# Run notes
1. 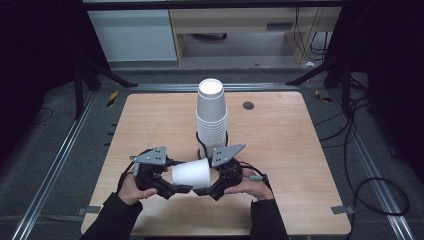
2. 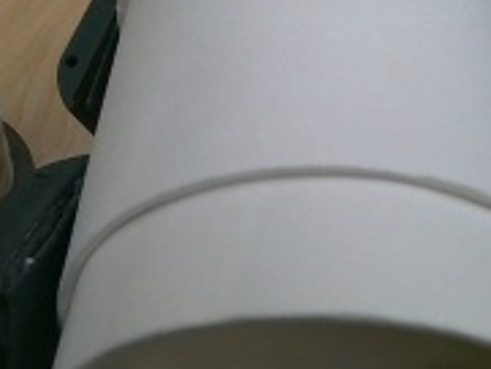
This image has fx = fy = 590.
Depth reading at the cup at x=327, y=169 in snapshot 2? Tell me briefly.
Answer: I'd estimate 57 millimeters.
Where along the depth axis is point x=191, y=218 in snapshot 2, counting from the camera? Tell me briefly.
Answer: Somewhere near 58 millimeters.
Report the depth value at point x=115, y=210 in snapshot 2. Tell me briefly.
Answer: Its depth is about 64 millimeters.
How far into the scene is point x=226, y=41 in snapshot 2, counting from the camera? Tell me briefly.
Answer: Depth: 69 millimeters.
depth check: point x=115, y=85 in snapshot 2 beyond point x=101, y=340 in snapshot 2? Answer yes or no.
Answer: Yes
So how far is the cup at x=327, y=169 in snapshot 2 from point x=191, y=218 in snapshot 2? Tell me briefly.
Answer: I get 14 millimeters.
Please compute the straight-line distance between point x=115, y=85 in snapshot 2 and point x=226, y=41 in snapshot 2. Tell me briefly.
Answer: 21 millimeters or so.
